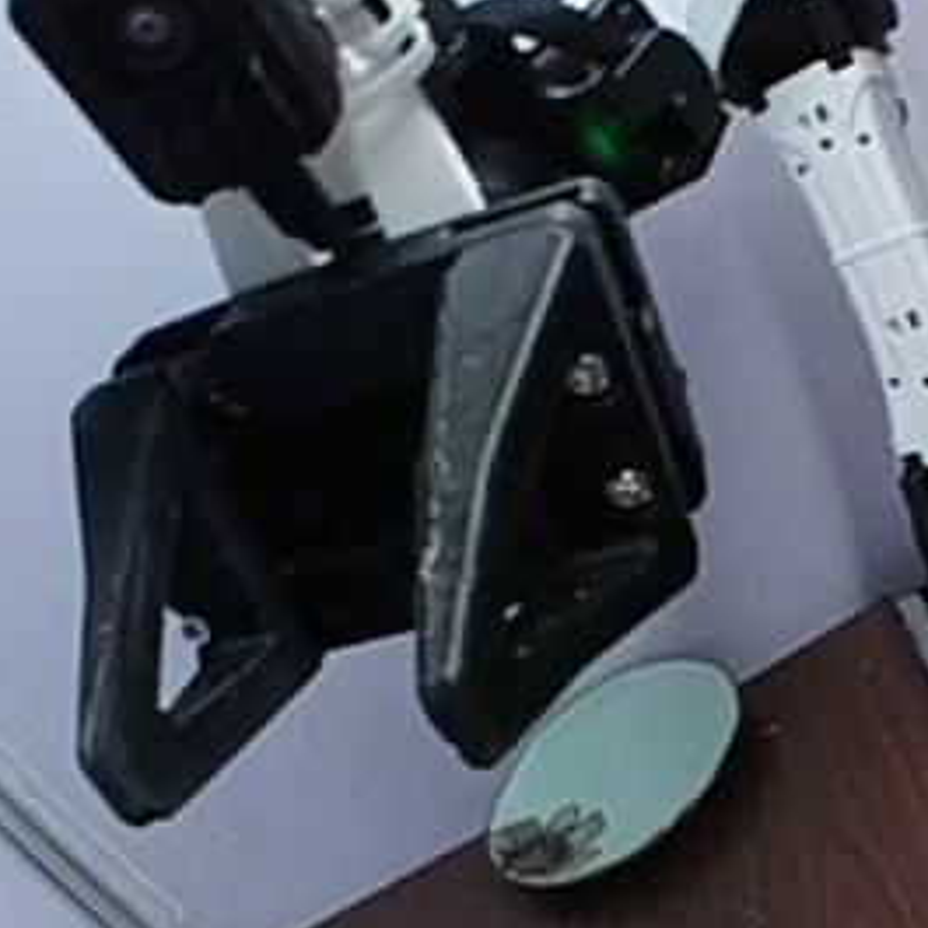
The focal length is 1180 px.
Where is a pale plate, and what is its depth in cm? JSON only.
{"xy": [628, 758], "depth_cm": 78.7}
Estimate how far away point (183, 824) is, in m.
0.92
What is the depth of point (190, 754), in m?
0.17
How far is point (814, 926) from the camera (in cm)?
57.2
